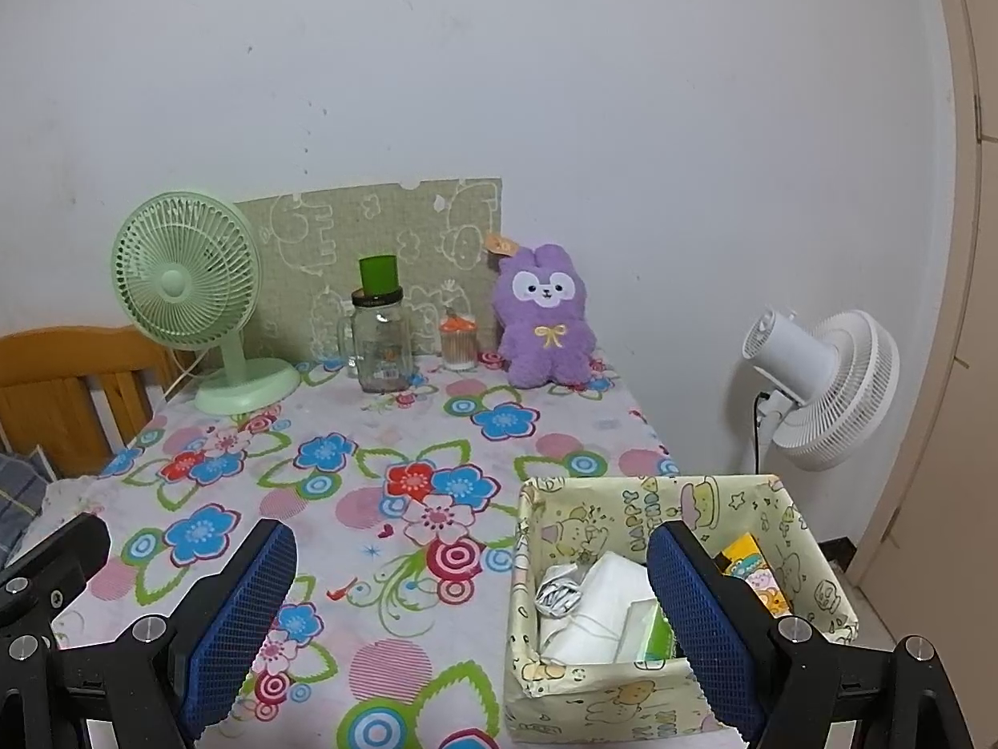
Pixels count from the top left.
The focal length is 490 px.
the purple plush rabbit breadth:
118 millimeters
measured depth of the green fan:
511 millimeters
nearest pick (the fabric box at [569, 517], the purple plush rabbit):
the fabric box
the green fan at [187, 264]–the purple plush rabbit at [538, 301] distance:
466 millimeters
